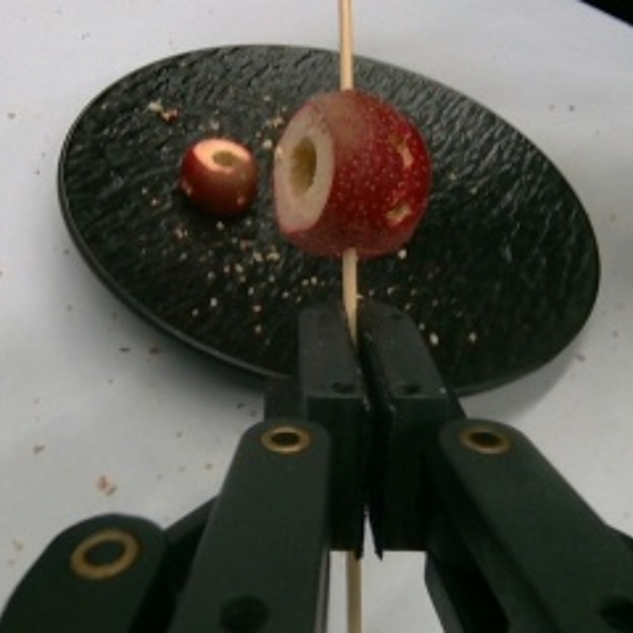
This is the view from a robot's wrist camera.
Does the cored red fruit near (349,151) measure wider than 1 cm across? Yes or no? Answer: yes
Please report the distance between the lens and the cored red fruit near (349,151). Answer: 7.9 cm
